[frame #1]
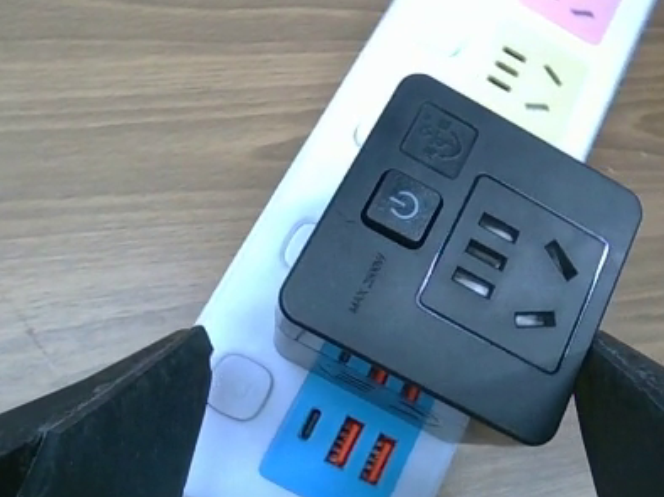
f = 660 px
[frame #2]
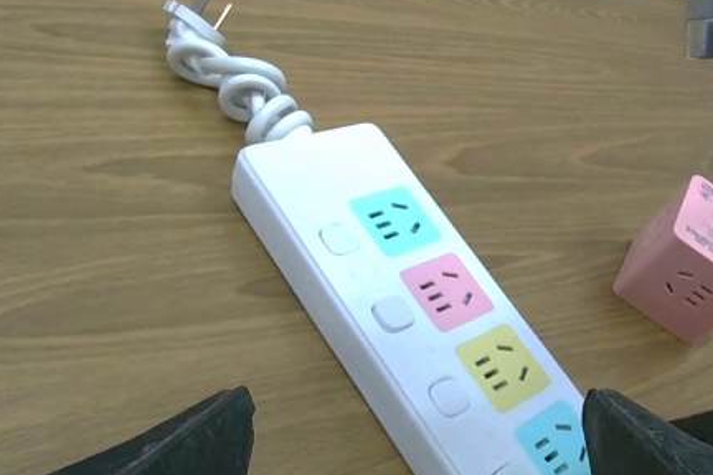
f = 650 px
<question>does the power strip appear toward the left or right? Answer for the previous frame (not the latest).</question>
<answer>right</answer>
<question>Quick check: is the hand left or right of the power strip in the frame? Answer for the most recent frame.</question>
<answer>left</answer>
